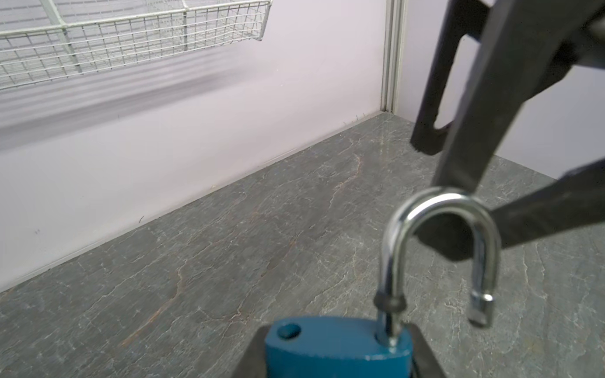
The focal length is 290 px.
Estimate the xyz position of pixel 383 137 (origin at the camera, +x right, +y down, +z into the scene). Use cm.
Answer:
(20.1, -11.7, 69.5)

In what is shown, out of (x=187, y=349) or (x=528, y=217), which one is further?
(x=187, y=349)

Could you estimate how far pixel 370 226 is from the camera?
47.9 cm

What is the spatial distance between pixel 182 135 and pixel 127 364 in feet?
1.111

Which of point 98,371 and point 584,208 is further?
point 98,371

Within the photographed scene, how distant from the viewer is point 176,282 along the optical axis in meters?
0.439

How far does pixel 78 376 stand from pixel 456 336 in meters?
0.425

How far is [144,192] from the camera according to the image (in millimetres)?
556

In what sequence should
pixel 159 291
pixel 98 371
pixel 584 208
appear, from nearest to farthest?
pixel 584 208 → pixel 98 371 → pixel 159 291

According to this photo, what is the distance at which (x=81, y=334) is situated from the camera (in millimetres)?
396

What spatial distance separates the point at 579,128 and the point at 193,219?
0.702 meters

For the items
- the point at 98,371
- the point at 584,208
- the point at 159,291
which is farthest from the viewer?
the point at 159,291

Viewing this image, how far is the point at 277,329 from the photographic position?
8.4 centimetres

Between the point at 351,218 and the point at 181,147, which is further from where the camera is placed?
the point at 181,147

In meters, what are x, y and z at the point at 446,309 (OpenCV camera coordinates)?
(0.181, 0.140, 0.357)

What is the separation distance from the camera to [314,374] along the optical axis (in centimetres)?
7.2

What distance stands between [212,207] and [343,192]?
0.788 feet

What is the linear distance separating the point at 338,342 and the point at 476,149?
0.056 meters

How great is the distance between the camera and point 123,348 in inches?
14.80

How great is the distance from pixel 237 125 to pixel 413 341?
1.887 ft

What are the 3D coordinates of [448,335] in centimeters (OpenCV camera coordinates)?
(17.1, 15.9, 33.3)

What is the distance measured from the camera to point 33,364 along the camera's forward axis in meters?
0.376

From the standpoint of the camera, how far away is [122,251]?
0.495 metres
